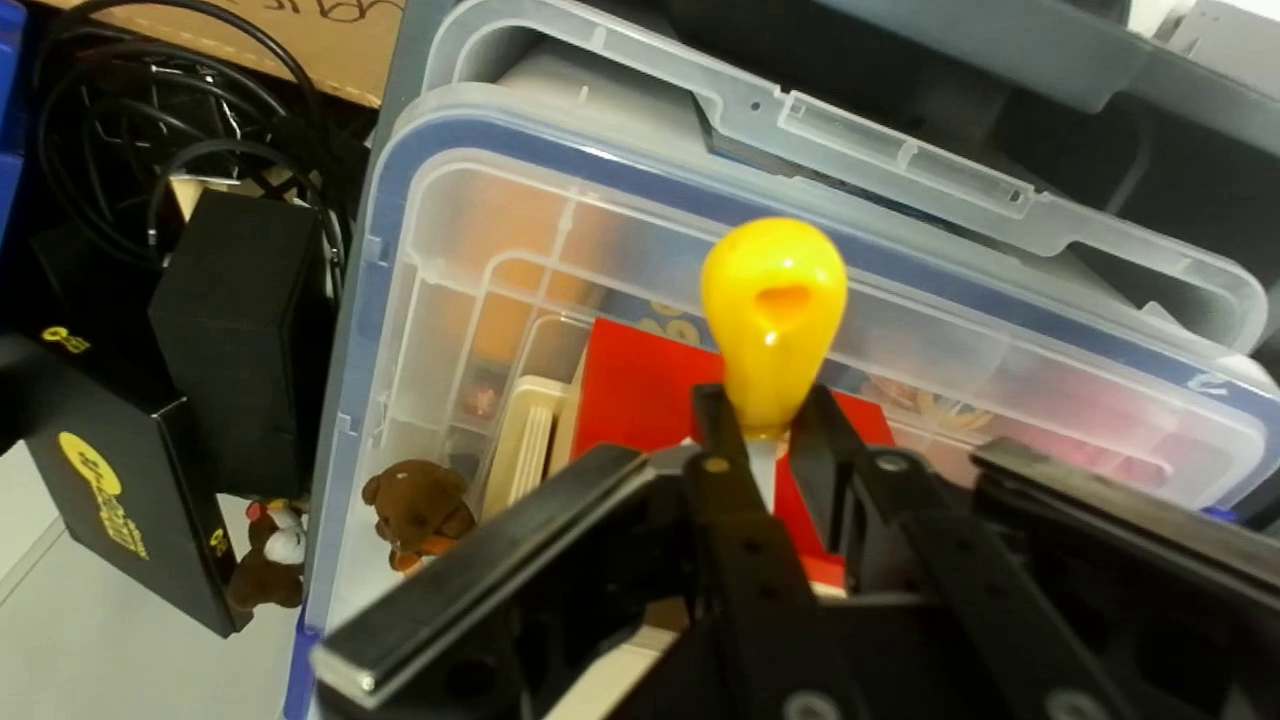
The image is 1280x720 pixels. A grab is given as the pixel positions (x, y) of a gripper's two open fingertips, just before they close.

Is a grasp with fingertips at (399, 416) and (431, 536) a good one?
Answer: Yes

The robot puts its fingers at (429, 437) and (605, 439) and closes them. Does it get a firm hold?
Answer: No

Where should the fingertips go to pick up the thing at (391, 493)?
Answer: [[341, 475], [509, 482]]

